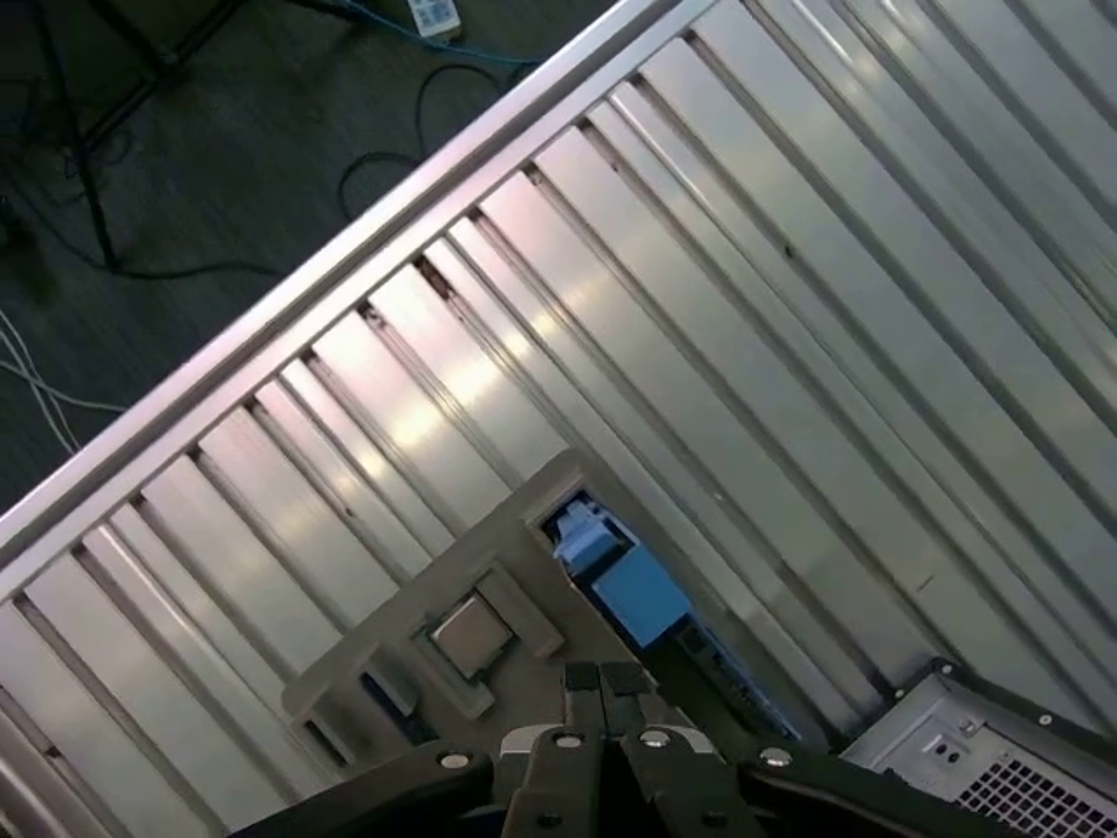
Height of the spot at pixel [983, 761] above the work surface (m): 0.063
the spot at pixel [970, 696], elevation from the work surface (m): 0.038
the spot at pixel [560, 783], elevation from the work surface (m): 0.277
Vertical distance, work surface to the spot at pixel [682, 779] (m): 0.275
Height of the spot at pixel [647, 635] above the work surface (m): 0.161
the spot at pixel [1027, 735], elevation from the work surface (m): 0.077
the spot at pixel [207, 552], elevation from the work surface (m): 0.000
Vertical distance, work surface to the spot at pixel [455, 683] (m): 0.018
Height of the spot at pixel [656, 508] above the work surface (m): 0.000
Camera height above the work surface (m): 0.380
